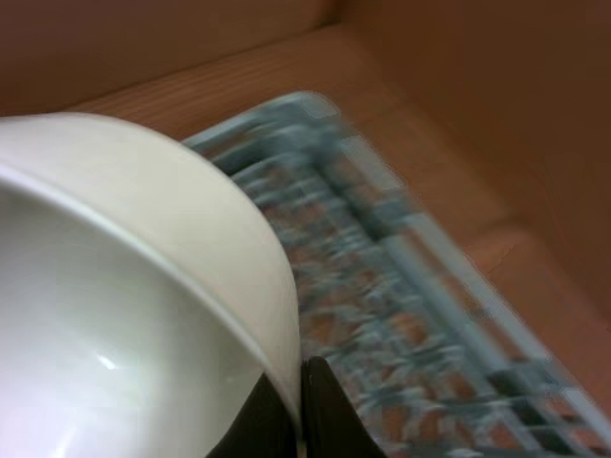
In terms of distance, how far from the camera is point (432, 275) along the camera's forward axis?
38.5 centimetres

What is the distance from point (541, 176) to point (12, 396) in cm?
52.0

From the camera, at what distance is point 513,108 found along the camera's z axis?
469 mm

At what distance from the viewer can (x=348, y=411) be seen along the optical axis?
0.222ft

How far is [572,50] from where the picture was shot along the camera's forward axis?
1.308ft

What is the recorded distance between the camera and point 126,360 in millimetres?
123

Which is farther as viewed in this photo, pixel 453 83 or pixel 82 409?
pixel 453 83

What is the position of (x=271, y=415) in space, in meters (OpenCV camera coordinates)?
(-0.005, 0.030, 0.066)

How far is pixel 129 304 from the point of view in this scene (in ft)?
0.413

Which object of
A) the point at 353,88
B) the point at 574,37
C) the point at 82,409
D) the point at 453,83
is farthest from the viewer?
the point at 353,88

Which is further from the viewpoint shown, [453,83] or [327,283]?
[453,83]

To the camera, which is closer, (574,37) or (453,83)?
(574,37)

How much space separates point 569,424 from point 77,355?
38.6 cm

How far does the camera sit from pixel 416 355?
1.292ft

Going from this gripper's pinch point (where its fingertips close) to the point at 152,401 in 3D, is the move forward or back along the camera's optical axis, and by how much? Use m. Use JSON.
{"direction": "forward", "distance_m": 0.023}

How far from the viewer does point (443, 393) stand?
0.385 m

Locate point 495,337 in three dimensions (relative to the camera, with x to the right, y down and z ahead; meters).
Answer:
(0.166, 0.095, 0.364)

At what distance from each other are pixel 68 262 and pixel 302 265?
11.86 inches

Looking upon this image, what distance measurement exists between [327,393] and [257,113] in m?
0.346

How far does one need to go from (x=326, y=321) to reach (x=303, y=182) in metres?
0.150

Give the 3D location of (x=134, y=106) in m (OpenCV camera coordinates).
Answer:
(-0.194, -0.139, 0.460)

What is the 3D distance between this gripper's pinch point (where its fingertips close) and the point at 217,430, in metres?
0.031

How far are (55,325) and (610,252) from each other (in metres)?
0.528

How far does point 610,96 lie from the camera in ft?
1.288

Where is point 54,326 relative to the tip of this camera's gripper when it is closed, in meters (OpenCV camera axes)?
(-0.073, -0.005, 0.026)

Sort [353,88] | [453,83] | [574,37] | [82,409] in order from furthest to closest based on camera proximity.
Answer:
[353,88]
[453,83]
[574,37]
[82,409]

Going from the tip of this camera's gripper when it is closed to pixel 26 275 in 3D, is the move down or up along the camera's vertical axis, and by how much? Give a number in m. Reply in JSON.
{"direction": "up", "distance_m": 0.021}
